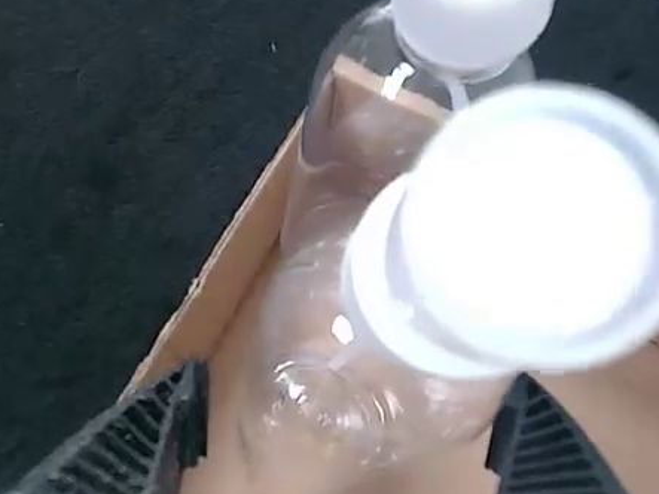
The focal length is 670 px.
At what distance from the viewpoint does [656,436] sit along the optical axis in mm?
194

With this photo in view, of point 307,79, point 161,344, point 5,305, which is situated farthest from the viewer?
point 307,79

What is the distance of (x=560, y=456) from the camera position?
0.325 ft

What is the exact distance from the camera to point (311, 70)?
0.720ft

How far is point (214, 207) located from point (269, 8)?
0.074 metres

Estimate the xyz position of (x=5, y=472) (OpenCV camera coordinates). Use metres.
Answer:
(-0.083, 0.058, 0.166)

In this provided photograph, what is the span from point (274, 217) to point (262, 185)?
0.025 meters

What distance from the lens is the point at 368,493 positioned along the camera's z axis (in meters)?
0.180

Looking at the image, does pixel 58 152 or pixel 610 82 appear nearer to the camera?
pixel 58 152

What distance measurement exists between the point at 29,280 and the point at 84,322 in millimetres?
20

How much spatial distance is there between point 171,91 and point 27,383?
9.8 cm

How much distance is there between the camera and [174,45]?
0.710ft

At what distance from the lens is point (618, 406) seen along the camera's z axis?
0.643 feet

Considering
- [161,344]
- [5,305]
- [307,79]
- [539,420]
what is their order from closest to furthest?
1. [539,420]
2. [161,344]
3. [5,305]
4. [307,79]

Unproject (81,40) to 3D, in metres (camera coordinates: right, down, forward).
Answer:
(-0.079, -0.066, 0.212)

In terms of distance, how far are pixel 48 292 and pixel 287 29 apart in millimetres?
114

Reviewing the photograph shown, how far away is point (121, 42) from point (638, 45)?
0.173 meters

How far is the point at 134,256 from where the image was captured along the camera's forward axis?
191mm

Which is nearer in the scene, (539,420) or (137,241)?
(539,420)

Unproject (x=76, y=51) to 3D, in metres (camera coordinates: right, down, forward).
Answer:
(-0.080, -0.062, 0.211)

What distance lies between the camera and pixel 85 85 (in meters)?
0.207

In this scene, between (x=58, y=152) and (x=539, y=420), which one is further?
(x=58, y=152)

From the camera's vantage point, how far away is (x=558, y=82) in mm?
232
